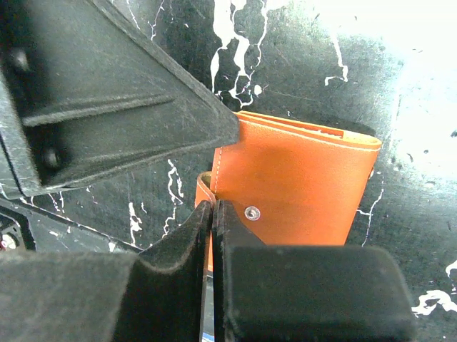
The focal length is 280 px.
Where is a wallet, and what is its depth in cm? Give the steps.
Pixel: (300, 184)
Edges: (212, 168), (361, 198)
Size in pixels = √((361 − 212)² + (198 − 168)²) = 152 px
Actual size ≈ 7.6 cm
Depth = focal length × actual size / size in pixels = 280 × 7.6 / 152 = 14.0 cm
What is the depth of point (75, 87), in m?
0.091
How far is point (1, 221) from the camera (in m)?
0.305
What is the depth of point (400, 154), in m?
0.134
